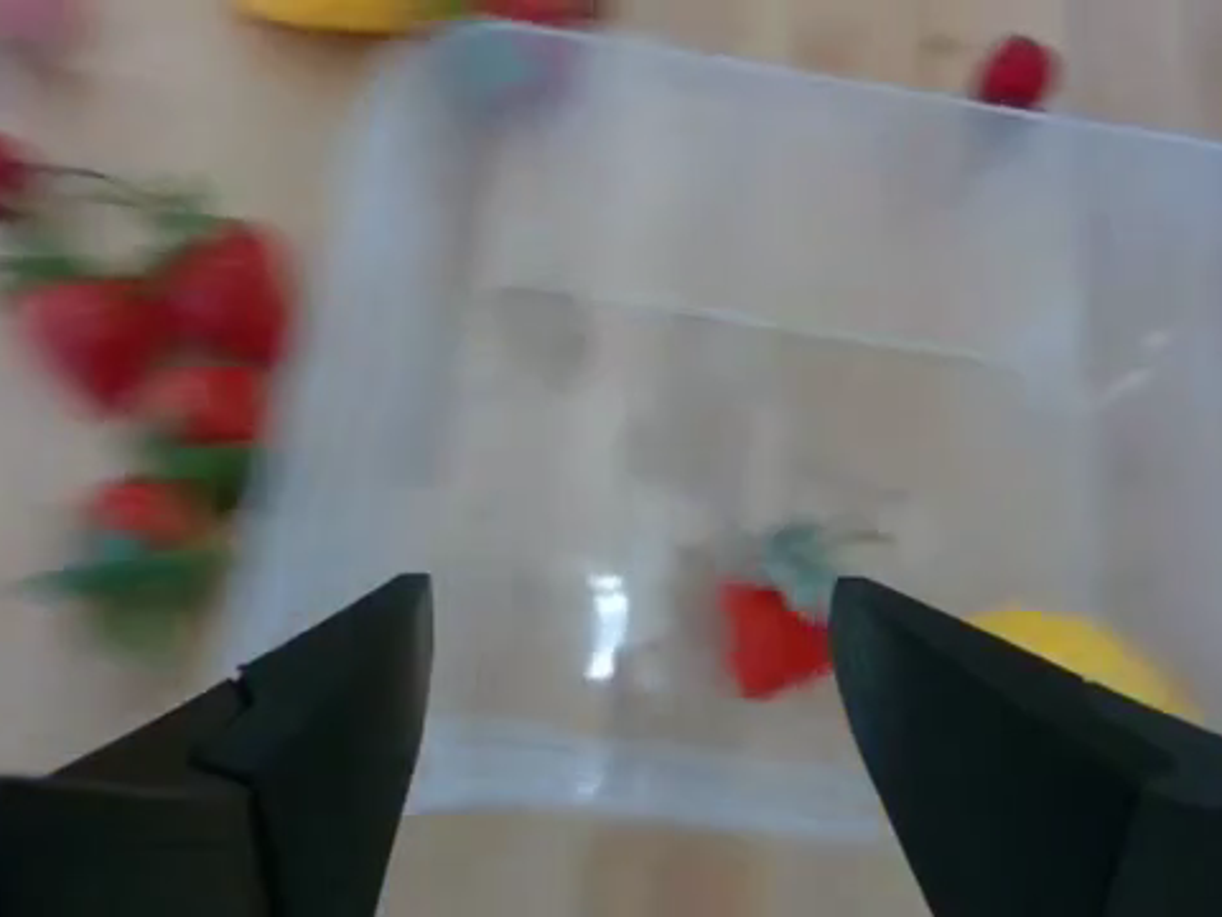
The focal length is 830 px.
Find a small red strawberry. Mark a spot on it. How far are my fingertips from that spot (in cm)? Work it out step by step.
Where the fingertips would meet: pixel (636, 611), depth ≈ 11.0 cm
Small red strawberry: pixel (1019, 72), depth ≈ 24.6 cm
Ahead = object depth − fingertip depth = 24.6 − 11.0 = 13.6 cm
Right of the fingertips ≈ 12.8 cm
Down from the fingertips ≈ -13.8 cm
Straight-line distance = √(ahead² + right² + down²) = √(13.6² + 12.8² + (-13.8)²) = 23.2 cm
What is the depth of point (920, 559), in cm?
21.9
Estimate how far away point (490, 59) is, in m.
0.25
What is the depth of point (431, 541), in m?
0.21
